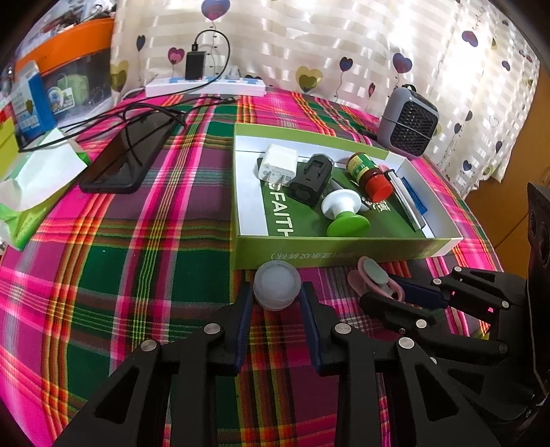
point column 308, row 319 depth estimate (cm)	9
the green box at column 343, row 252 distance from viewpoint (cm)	13
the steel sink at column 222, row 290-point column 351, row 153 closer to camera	no steel sink in view
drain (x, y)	not in frame
